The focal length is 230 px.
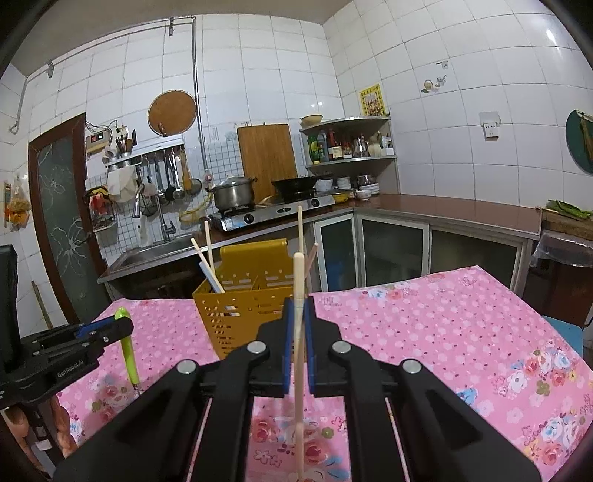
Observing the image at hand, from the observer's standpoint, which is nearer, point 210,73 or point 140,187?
point 140,187

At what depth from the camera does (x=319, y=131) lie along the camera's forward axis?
1698 millimetres

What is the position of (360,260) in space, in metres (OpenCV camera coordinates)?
(0.422, 0.110, 1.483)

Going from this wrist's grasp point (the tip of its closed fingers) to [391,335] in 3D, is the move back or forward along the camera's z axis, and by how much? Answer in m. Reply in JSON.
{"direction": "forward", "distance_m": 0.189}

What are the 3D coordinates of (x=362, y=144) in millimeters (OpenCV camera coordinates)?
(496, -750, 1567)

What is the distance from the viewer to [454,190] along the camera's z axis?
1254mm

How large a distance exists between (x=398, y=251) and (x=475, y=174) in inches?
29.62

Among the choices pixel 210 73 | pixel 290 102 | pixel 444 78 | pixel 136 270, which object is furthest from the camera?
pixel 290 102

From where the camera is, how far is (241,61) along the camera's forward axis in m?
1.390

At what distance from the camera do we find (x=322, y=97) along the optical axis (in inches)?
70.46

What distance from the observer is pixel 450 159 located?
1204 millimetres

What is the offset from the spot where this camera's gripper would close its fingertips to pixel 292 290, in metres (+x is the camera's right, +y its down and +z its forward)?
(-0.007, 0.020, 0.140)

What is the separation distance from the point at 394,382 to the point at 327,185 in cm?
179.0

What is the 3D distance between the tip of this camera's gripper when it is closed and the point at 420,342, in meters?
0.268

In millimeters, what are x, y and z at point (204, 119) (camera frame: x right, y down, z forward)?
(-672, -904, 1387)

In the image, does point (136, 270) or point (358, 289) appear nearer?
point (358, 289)

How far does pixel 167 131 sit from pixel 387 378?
1.733 meters

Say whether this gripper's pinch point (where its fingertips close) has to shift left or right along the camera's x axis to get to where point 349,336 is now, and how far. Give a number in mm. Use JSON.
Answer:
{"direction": "right", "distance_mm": 82}

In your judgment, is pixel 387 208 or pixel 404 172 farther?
pixel 404 172

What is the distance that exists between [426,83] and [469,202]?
2.880 ft

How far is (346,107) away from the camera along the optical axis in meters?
1.881

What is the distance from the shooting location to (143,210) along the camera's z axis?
4.201ft

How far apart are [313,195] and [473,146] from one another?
113.2 centimetres

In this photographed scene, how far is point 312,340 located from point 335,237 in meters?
1.333

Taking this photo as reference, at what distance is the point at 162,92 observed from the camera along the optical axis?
1179mm

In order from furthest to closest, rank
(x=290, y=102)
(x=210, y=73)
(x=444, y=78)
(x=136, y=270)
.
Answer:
(x=290, y=102) > (x=210, y=73) > (x=444, y=78) > (x=136, y=270)

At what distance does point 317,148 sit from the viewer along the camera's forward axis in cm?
176.3
